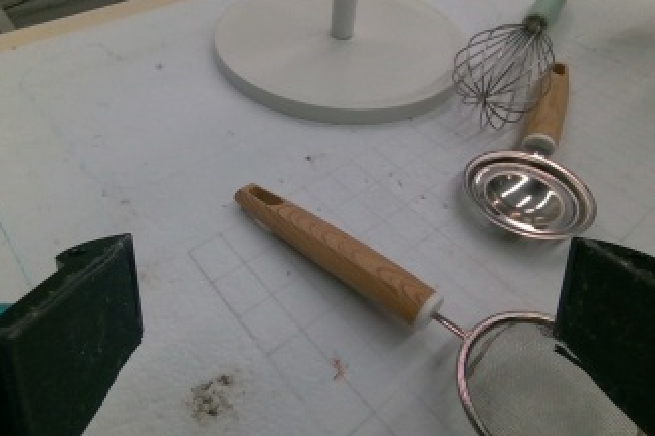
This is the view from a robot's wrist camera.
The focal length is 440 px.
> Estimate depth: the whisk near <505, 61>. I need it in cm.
~36.7 cm
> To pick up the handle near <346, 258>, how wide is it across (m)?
~0.019 m
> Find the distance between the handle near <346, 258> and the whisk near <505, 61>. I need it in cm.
~27.0 cm
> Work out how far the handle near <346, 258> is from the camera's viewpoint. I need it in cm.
~20.5 cm
